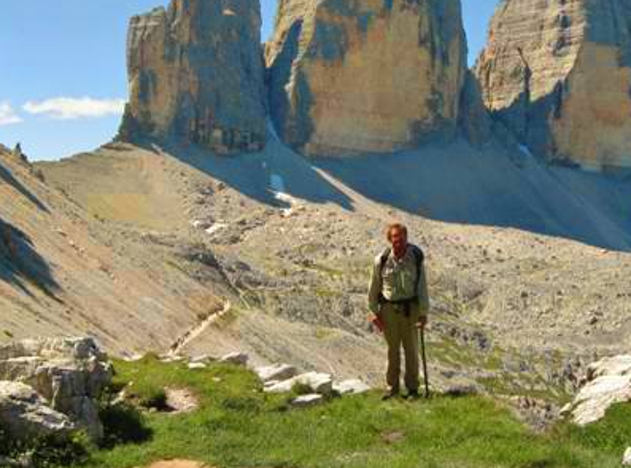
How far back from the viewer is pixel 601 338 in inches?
2693

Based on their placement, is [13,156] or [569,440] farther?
[13,156]

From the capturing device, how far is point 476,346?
65.2 metres

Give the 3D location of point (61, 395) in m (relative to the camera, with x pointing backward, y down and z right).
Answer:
(-12.36, 2.05, -3.24)

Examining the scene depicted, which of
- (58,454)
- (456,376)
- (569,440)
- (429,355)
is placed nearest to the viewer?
(58,454)

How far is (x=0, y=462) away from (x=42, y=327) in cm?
2097

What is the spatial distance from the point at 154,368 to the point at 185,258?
4521 cm

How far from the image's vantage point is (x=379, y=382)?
45.9 meters

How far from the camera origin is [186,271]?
59083 millimetres

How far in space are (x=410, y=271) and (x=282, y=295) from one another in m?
50.9

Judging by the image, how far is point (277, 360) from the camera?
44.3 m

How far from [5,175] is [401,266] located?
139 feet

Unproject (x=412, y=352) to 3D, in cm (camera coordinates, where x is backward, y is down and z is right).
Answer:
(-1534, 188, 154)

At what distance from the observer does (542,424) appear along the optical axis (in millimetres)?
15741

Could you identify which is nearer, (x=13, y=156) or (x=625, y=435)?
(x=625, y=435)

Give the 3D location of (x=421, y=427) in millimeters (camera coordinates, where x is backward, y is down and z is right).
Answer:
(-13258, 2649, 1463)

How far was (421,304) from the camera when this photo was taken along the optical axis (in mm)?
15196

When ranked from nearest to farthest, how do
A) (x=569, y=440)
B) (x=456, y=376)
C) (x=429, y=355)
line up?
(x=569, y=440)
(x=456, y=376)
(x=429, y=355)

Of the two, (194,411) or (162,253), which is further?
(162,253)

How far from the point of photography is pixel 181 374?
17.7m

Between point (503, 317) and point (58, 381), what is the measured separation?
2617 inches

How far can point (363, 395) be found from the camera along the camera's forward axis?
50.9ft

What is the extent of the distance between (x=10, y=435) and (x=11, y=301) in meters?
22.9
